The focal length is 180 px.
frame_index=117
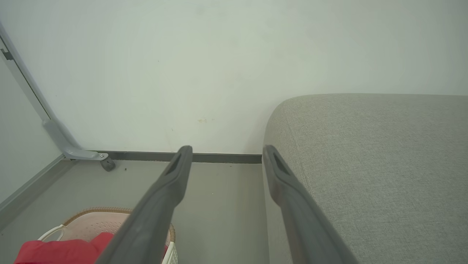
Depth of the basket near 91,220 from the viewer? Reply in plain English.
Around 45.8 centimetres.

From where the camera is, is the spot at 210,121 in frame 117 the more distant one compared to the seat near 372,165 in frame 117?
Yes

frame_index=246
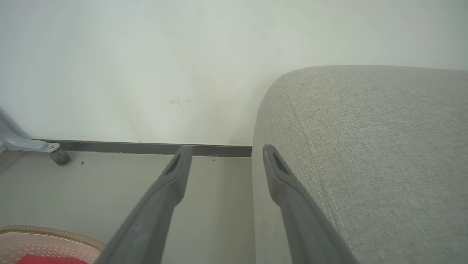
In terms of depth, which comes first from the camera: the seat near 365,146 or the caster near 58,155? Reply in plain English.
Pretty sure it's the seat.

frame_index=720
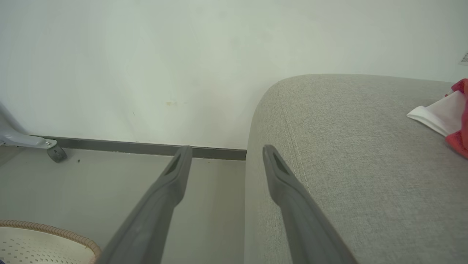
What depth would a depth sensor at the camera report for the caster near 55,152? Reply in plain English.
Approximately 59.1 centimetres.

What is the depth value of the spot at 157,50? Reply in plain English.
It's about 42.0 centimetres away.

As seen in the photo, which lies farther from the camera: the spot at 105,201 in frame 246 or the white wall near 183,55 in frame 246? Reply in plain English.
The spot at 105,201 in frame 246.

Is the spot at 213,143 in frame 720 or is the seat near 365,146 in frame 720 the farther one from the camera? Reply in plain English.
The spot at 213,143 in frame 720 is deeper.

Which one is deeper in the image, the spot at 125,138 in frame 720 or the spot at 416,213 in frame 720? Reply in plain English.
I'd go with the spot at 125,138 in frame 720.

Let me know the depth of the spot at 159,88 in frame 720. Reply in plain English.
Looks like 48.5 centimetres.

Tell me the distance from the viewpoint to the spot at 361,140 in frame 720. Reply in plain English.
18.1 centimetres from the camera.

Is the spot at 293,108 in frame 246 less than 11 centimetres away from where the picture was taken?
No

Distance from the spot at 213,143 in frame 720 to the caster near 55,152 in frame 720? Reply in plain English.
Best guess: 55.3 centimetres.

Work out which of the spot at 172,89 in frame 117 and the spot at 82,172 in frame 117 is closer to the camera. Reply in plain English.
The closer one is the spot at 172,89 in frame 117.

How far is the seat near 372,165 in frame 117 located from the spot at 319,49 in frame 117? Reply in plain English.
Around 38.1 centimetres, point to point.

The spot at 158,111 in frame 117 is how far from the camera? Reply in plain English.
The depth is 66.9 centimetres.

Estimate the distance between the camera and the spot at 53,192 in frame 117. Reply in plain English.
Estimated at 69.5 centimetres.

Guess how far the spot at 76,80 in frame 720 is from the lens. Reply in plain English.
About 48.9 centimetres from the camera.

